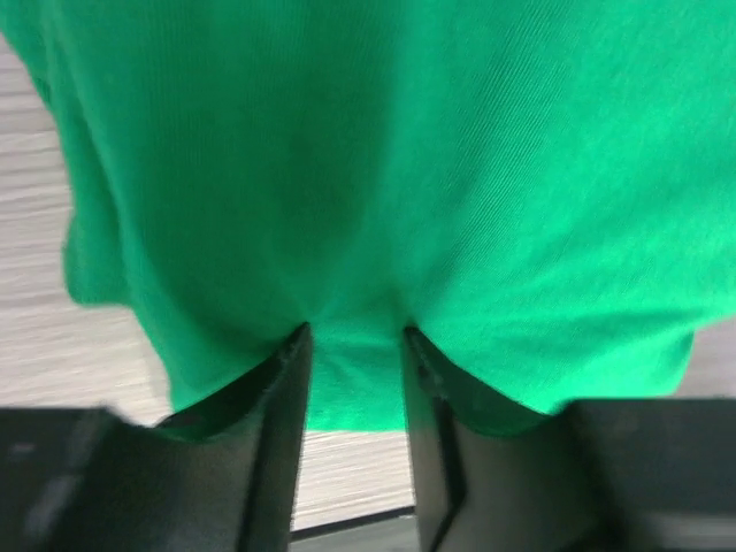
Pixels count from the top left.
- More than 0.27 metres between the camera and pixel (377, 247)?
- nope
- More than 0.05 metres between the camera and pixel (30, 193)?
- yep
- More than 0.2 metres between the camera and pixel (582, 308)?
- nope
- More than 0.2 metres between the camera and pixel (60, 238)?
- nope
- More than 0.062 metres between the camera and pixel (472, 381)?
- yep
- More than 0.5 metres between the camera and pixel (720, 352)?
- nope
